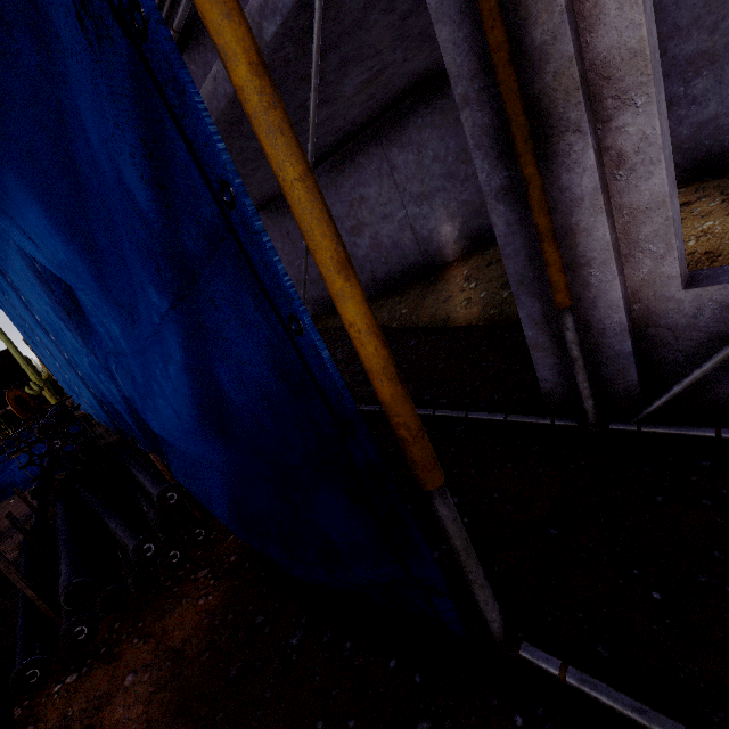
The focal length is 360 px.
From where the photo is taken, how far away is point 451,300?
19.9 feet

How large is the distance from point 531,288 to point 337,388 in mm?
1819

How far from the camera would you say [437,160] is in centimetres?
651

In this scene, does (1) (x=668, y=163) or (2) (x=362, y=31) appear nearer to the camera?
(1) (x=668, y=163)

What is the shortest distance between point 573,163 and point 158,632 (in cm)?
390

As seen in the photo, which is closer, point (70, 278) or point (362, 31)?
point (70, 278)

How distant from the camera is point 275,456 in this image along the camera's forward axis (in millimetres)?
1783

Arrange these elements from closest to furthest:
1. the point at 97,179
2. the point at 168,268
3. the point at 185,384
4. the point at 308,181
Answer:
the point at 308,181
the point at 168,268
the point at 97,179
the point at 185,384

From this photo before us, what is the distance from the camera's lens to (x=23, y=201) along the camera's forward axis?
1665 mm

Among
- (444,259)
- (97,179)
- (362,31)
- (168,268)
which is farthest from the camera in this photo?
(444,259)

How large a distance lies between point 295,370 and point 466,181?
21.0 feet

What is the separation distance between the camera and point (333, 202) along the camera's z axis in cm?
855

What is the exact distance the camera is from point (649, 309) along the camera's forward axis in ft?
7.11

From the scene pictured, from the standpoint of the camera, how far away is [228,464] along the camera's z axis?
2.41 m

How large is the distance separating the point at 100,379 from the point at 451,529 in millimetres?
5688

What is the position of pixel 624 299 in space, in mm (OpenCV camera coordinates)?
(1523, -383, 2133)

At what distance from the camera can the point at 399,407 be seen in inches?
44.3

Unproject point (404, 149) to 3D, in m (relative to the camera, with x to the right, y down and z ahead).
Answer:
(0.75, -4.01, 6.80)

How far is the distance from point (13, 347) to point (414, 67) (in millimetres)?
24802

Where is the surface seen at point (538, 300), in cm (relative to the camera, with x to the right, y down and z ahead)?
(115, -43, 241)

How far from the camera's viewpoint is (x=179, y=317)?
146 centimetres

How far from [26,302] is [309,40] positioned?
6549 millimetres

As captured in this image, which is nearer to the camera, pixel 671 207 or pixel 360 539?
pixel 360 539
